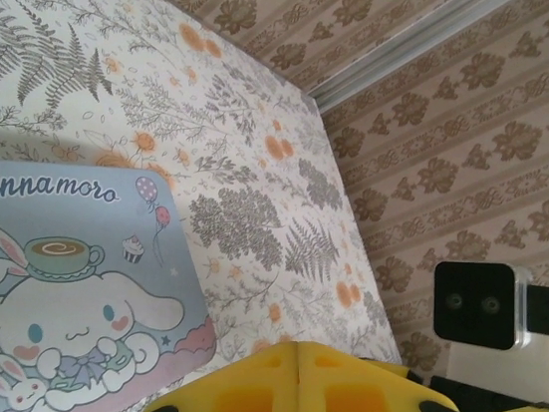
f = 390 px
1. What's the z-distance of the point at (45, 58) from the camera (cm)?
32.2cm
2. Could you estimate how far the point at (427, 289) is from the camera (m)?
0.666m
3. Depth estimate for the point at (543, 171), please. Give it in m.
0.587m
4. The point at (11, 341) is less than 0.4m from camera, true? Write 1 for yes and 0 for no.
1
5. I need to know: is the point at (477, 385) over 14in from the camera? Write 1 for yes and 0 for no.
0
